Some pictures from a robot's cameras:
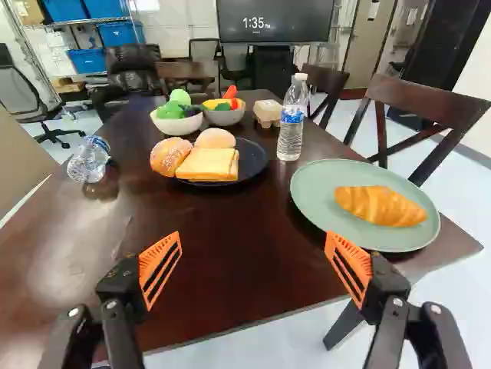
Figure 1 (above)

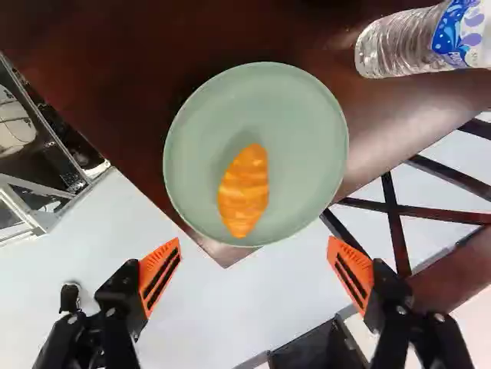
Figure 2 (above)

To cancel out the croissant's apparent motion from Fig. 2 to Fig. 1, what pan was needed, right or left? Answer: Right.
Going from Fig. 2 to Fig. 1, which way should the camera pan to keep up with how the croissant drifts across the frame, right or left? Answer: Right.
